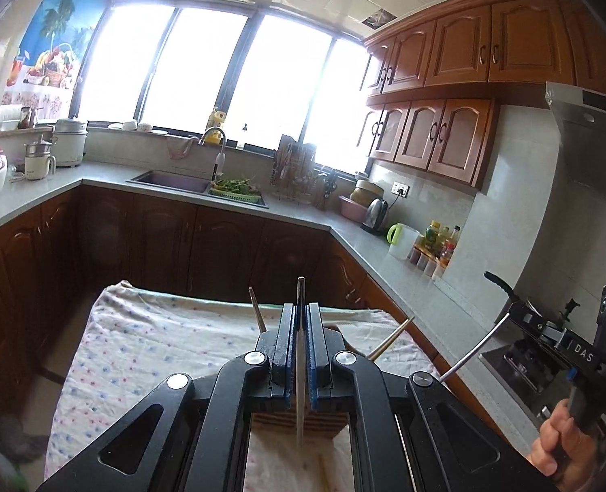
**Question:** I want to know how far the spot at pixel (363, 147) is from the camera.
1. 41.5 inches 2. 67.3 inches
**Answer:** 2. 67.3 inches

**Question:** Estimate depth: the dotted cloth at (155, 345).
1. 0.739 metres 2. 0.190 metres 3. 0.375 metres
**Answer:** 3. 0.375 metres

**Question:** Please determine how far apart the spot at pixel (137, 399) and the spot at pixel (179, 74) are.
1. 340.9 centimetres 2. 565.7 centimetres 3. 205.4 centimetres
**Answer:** 3. 205.4 centimetres

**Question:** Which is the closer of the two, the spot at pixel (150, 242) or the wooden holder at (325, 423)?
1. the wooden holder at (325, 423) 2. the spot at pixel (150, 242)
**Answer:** 1. the wooden holder at (325, 423)

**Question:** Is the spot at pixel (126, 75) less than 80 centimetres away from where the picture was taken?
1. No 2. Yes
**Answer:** 1. No

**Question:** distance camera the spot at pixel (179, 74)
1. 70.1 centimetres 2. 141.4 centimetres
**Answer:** 2. 141.4 centimetres

